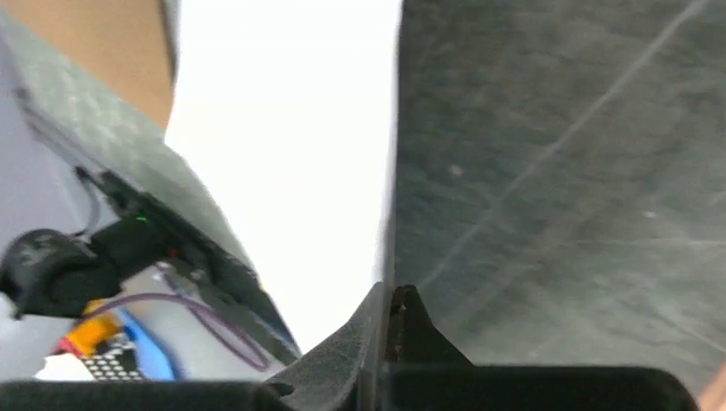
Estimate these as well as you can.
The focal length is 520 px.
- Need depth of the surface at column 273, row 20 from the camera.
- The camera is 29.9 cm from the surface at column 273, row 20.
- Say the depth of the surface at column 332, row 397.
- 6.9 cm, roughly.
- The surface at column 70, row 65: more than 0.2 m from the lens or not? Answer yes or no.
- yes
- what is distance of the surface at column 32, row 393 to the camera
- Estimated at 3.5 cm.
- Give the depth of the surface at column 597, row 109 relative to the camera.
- Its depth is about 20.2 cm.
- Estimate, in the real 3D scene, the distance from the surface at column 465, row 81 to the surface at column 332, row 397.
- 19.7 cm or so.
